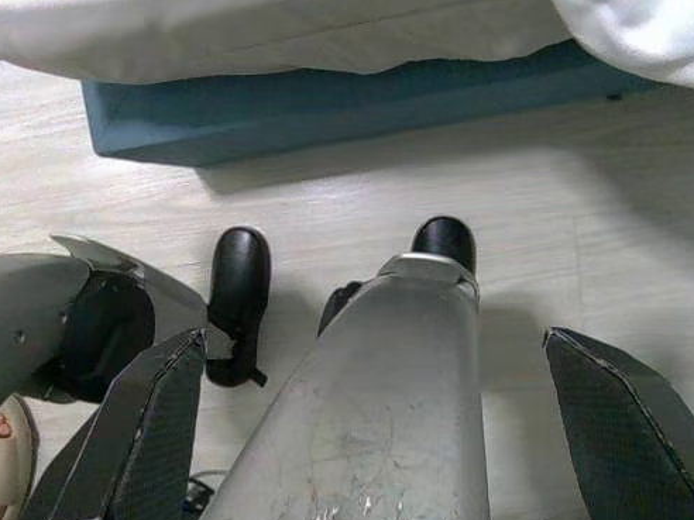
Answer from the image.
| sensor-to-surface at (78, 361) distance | 11.4 in |
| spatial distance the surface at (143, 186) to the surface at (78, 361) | 16.4 in |
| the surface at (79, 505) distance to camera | 2.6 in |
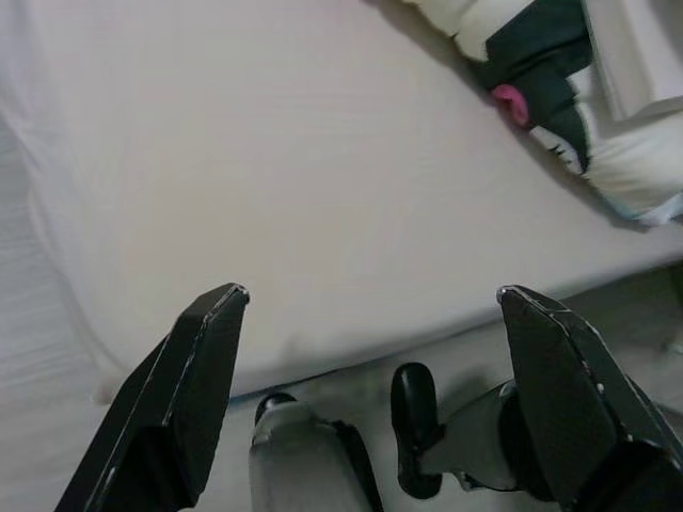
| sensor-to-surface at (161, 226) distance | 9.2 in |
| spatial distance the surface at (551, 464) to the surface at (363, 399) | 25.2 in |
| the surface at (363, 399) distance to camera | 27.3 in |
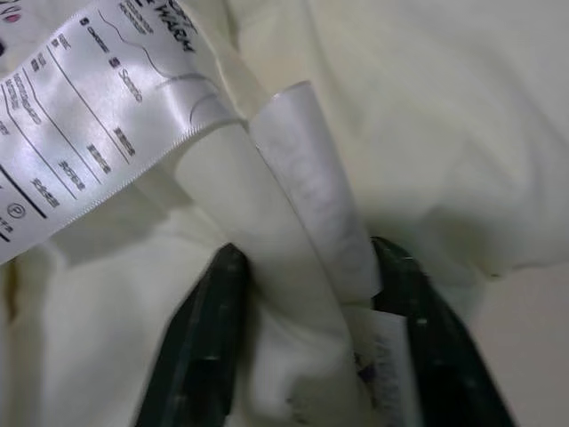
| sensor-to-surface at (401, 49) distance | 4.4 in |
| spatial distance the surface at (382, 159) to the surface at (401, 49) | 1.4 in |
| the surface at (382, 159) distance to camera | 4.3 in |
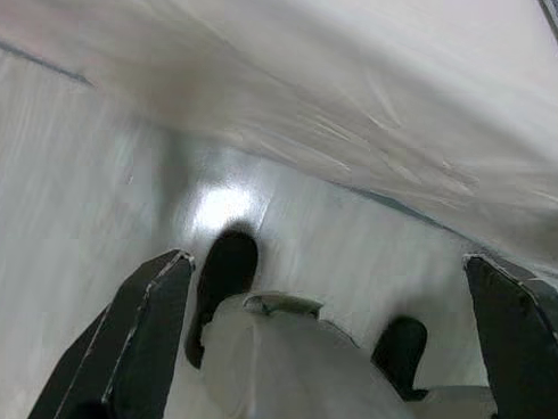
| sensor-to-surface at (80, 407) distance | 2.7 in |
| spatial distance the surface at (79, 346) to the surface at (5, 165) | 23.7 in |
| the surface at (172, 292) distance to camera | 3.9 in |
